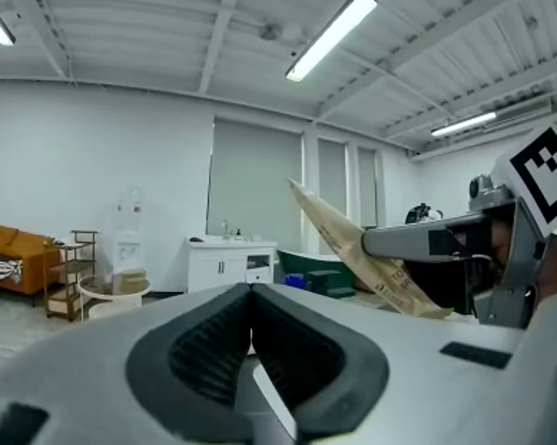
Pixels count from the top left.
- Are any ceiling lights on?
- Yes, the strip lights are on.
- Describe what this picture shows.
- A wrist-camera view past black gripper fingers into a white-walled room with a sink cabinet, an orange sofa and a water dispenser, while another robot arm on the right holds a tan paper package.
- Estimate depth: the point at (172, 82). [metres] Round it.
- Close to 2.3 metres.
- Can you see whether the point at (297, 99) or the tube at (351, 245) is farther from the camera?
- The point at (297, 99) is deeper.
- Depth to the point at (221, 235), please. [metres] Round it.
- Roughly 3.0 metres.
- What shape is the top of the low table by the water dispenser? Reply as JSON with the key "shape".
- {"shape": "round"}
